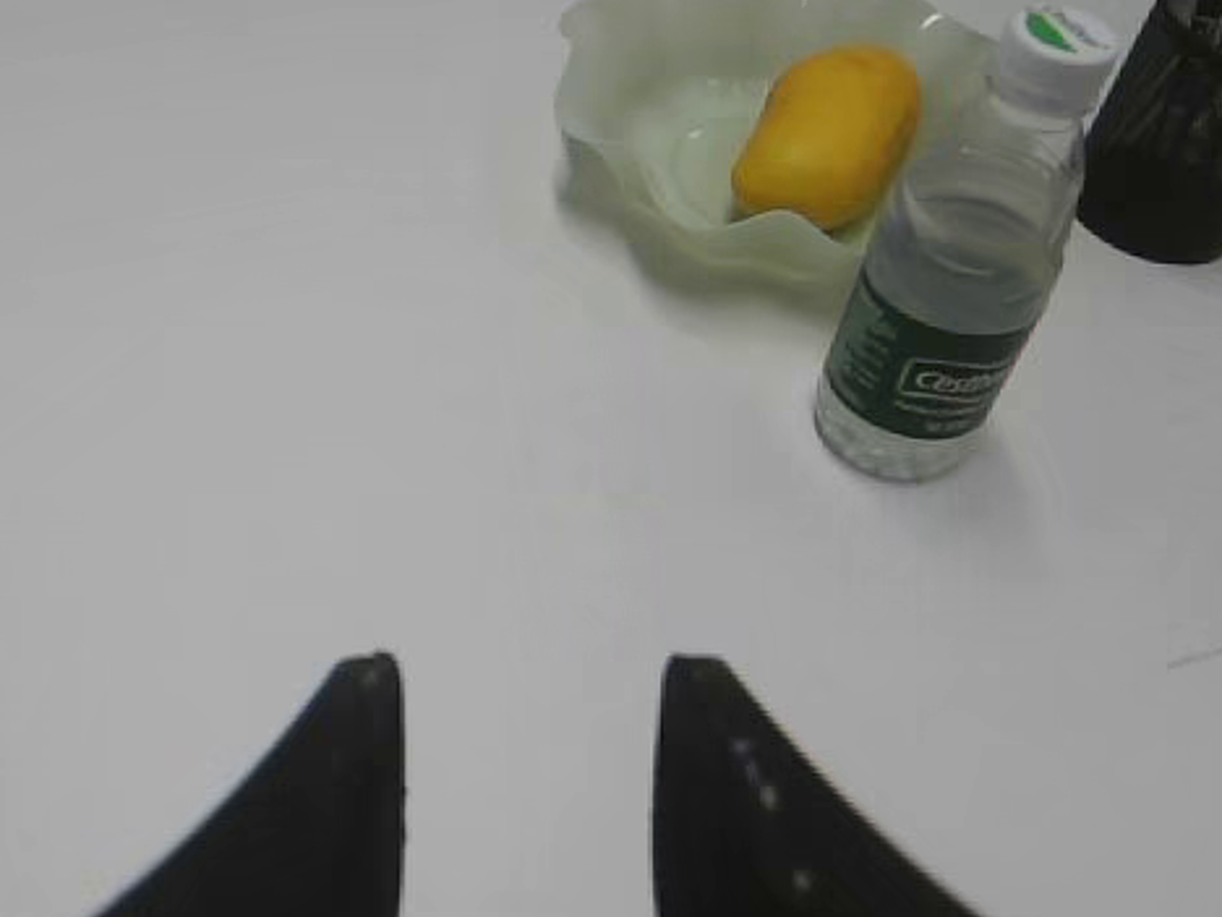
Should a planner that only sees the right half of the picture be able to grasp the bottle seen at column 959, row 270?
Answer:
yes
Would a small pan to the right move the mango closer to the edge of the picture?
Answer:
no
